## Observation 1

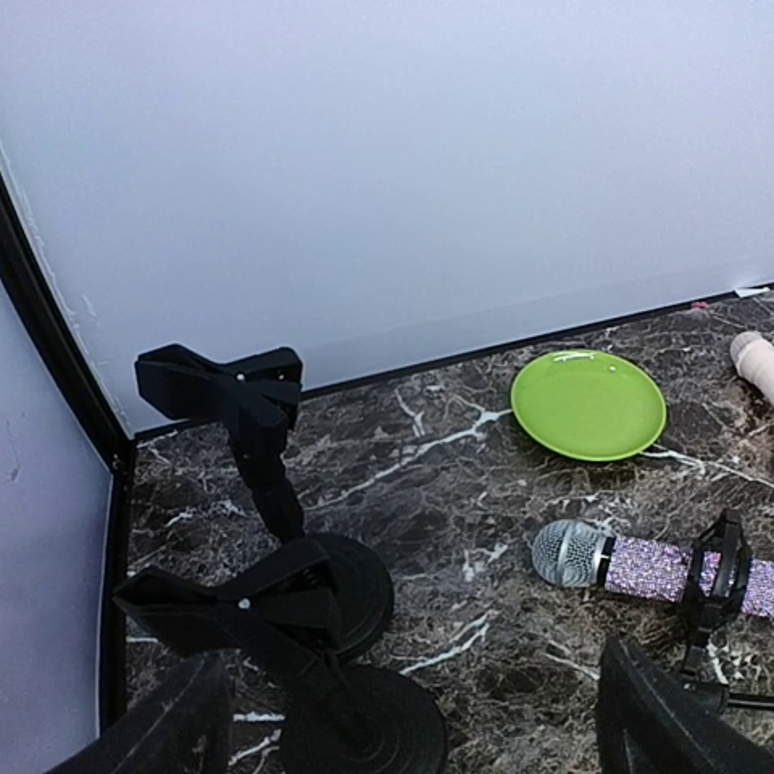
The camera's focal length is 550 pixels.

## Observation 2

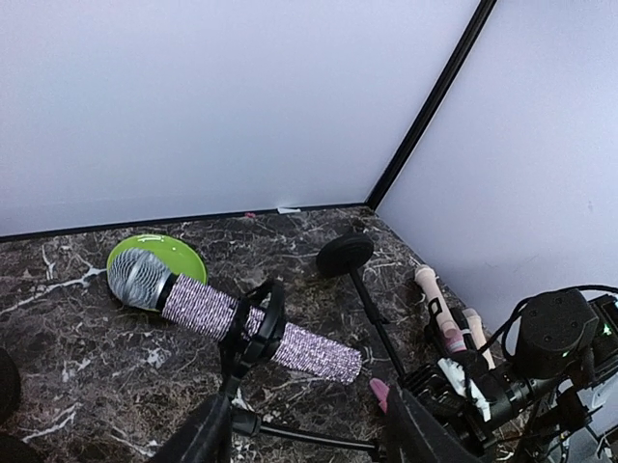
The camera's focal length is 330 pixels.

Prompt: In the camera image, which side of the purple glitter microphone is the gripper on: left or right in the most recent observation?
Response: right

